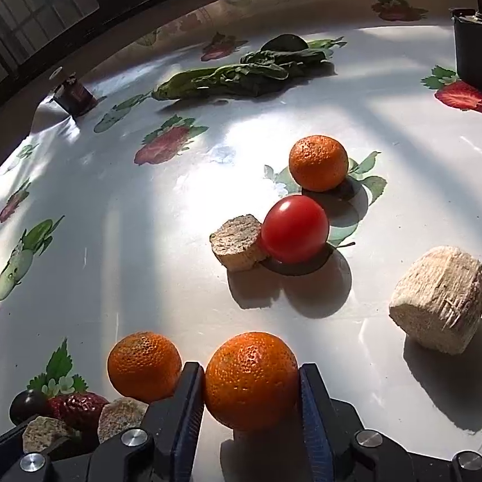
Question: the orange at x=250, y=387 how wide
Answer: 31 mm.

Question: What is the Euclidean distance between the tangerine at x=319, y=162 and the cherry tomato at x=294, y=227?
A: 92 mm B: 355 mm C: 181 mm D: 47 mm
Answer: D

Question: How much is the width of the cherry tomato at x=294, y=227?
A: 17 mm B: 28 mm
Answer: B

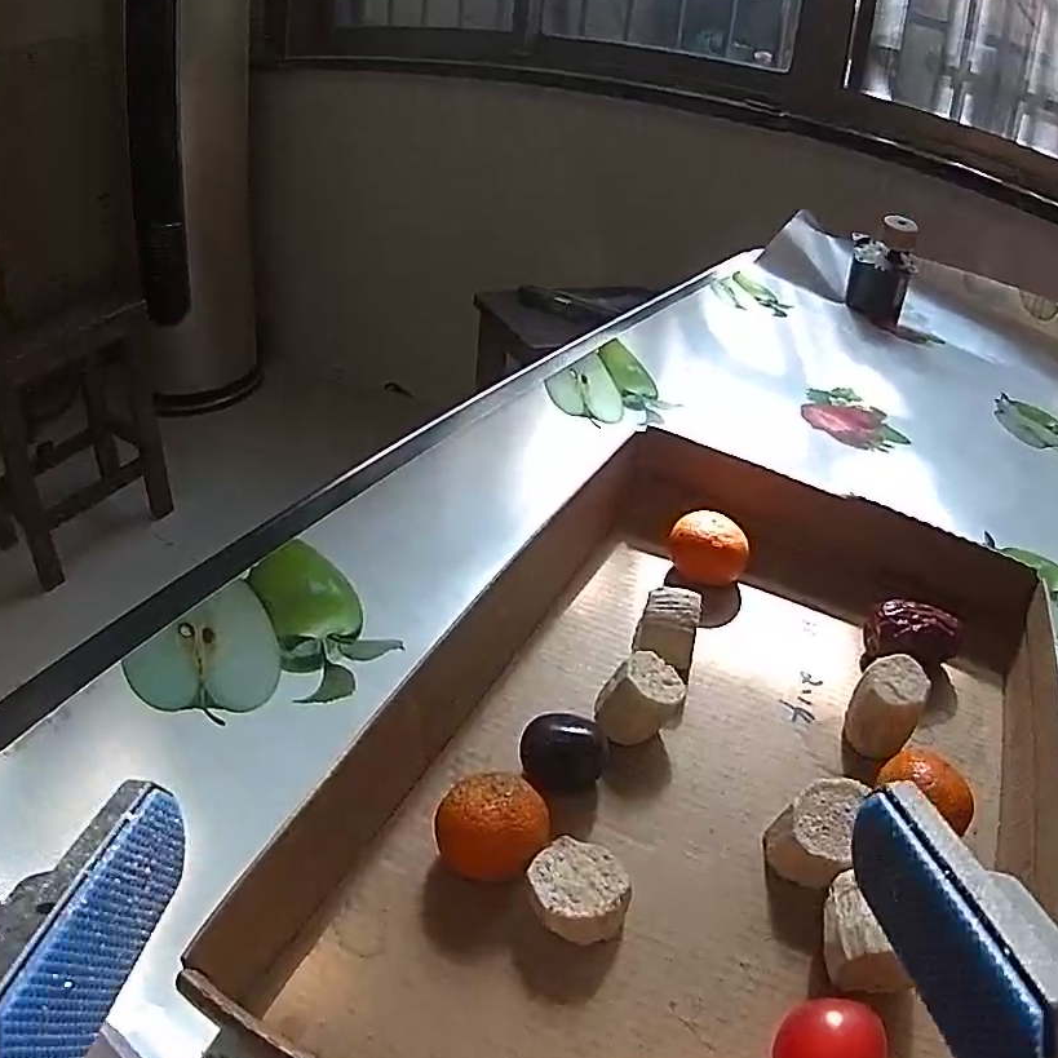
Question: the small dark fruit at x=562, y=752 how wide
A: 13 mm B: 52 mm C: 103 mm D: 26 mm
Answer: D

Question: What is the Euclidean distance between the orange at x=491, y=815 and the small dark fruit at x=562, y=752?
A: 61 mm B: 98 mm C: 37 mm D: 23 mm
Answer: C

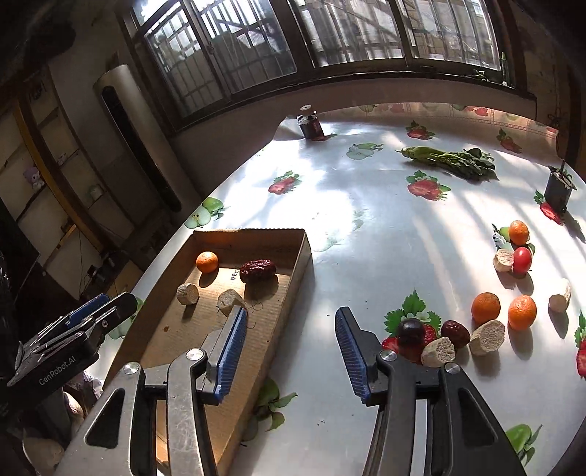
Question: the tangerine at x=206, y=261 how wide
A: 20 mm B: 33 mm C: 13 mm D: 53 mm
Answer: B

Question: What is the Euclidean distance between the tangerine at x=206, y=261 and the shallow cardboard tray at x=165, y=329?
A: 64 mm B: 116 mm
Answer: B

